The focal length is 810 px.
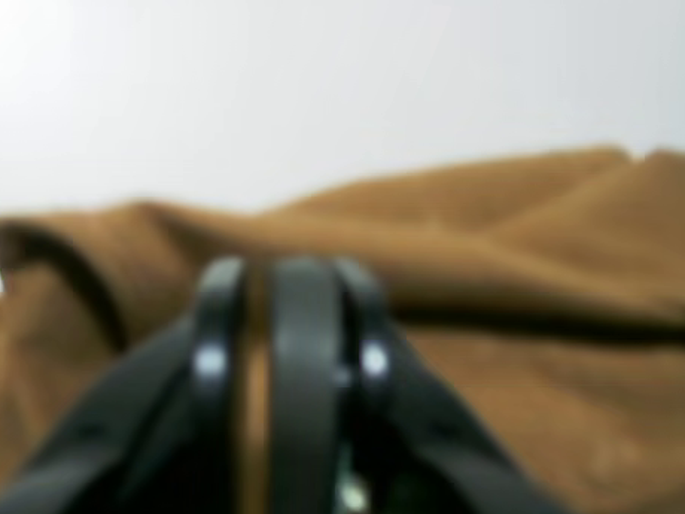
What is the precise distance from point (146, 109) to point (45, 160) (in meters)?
0.027

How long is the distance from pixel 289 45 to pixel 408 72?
1.33 inches

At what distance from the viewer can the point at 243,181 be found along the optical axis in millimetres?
206

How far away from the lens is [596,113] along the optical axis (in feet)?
0.819

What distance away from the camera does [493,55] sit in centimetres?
23.6

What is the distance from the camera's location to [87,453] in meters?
0.079

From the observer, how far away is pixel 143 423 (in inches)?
3.38

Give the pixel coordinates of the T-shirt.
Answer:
(593, 307)

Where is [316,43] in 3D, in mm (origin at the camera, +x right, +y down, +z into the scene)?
(-7, -54, 216)

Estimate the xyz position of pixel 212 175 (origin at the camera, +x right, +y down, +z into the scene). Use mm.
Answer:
(-33, -20, 203)

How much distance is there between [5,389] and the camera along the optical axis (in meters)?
0.174

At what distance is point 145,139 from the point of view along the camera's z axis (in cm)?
19.8

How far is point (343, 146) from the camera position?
21.7 cm

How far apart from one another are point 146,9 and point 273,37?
1.25 inches

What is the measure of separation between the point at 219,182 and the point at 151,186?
0.056ft
